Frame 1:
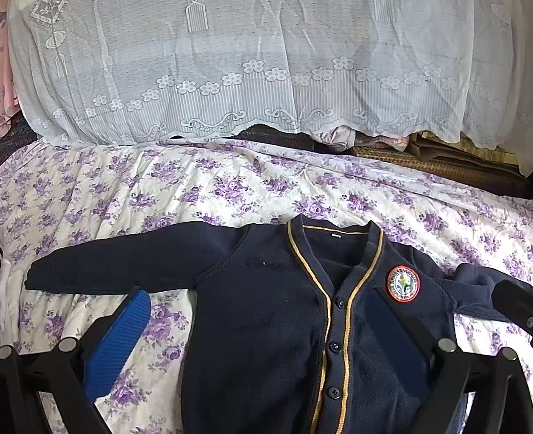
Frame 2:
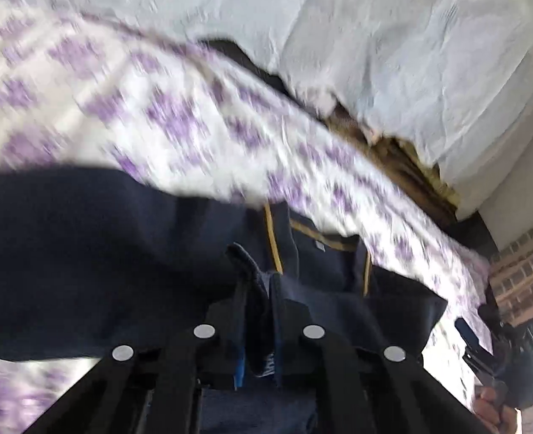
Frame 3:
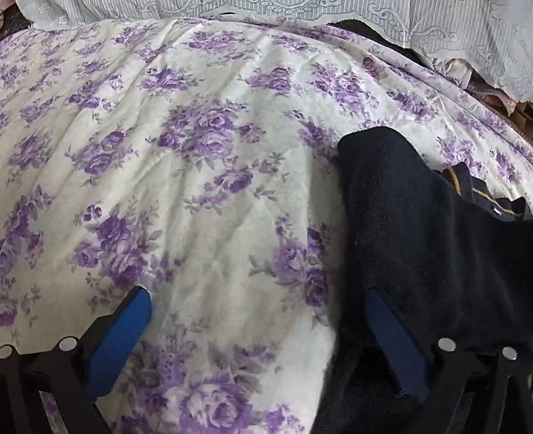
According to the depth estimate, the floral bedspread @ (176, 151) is 15.2 cm from the camera.
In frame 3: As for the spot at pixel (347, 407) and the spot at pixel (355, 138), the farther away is the spot at pixel (355, 138).
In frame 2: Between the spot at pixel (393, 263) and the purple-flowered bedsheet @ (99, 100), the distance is 44.4 cm.
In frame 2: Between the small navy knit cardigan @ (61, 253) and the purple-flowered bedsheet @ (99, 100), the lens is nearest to the small navy knit cardigan.
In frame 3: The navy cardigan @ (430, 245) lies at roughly 13.4 cm from the camera.
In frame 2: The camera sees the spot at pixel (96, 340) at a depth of 10.4 cm.
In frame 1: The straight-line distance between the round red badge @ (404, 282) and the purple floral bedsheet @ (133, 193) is 49.2 cm.
